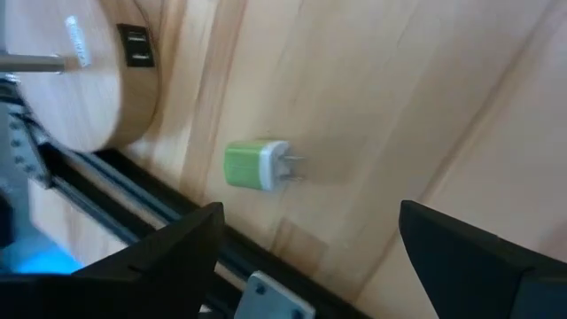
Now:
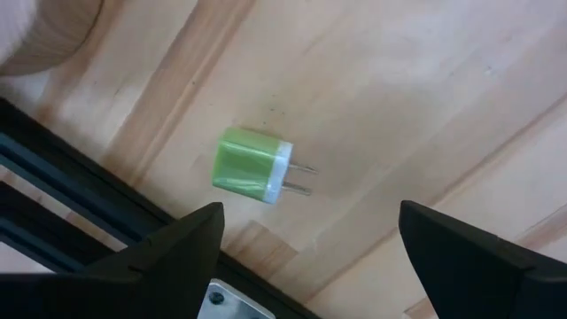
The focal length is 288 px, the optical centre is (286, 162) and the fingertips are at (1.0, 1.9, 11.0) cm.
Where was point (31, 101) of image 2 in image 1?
[140, 157]
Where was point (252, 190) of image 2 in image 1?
[252, 182]
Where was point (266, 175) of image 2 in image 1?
[256, 168]
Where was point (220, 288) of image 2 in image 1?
[260, 280]
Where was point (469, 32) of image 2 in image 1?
out of view
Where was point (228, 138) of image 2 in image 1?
[230, 146]
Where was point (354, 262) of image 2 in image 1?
[385, 253]
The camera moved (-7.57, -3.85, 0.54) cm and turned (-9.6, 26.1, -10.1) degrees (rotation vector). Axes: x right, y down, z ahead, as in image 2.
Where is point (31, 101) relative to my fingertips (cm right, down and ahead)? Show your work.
Same point in image 1: (140, 157)
Lens distortion: small
Without the rotation = (140, 157) rotated by (9.6, -26.1, 10.1) degrees = (-95, 38)
Shift in x = -95 - 31 = -126 px
Pixels from centre = -95 - 286 = -381 px
Depth = (focal length * move right - pixels from centre * move ahead) / shift = (288 * (-7.57) - (-381) * 0.54) / (-126) = (-2180.16 - (-205.74)) / (-126) = -1974.42 / (-126) = 15.7 cm
Right of the camera: about -14.1 cm
Down from the camera: about -3.3 cm
Offset = (right, down, depth) - fingertips = (-14.1, -3.3, 15.7) - (1.0, 1.9, 11.0) = (-15.1, -5.2, 4.7) cm
If I closed now, would that point be between the fingertips? no
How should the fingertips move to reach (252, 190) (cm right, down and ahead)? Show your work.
Same point in image 1: (252, 182)
Lens distortion: small
Without the rotation = (252, 182) rotated by (9.6, -26.1, 10.1) degrees = (101, 111)
Shift in x = 101 - 252 = -151 px
Pixels from centre = 101 - 286 = -185 px
Depth = (focal length * move right - pixels from centre * move ahead) / shift = (288 * (-7.57) - (-185) * 0.54) / (-151) = (-2180.16 - (-99.9)) / (-151) = -2080.26 / (-151) = 13.8 cm
Right of the camera = (x - centre x) * depth / focal length = (252 - 286) * 13.8 / 288 = -1.6 cm
Down from the camera = (y - centre y) * depth / focal length = (190 - 162) * 13.8 / 288 = 1.3 cm
Offset = (right, down, depth) - fingertips = (-1.6, 1.3, 13.8) - (1.0, 1.9, 11.0) = (-2.6, -0.6, 2.8) cm
If I closed now, would that point be between the fingertips? no
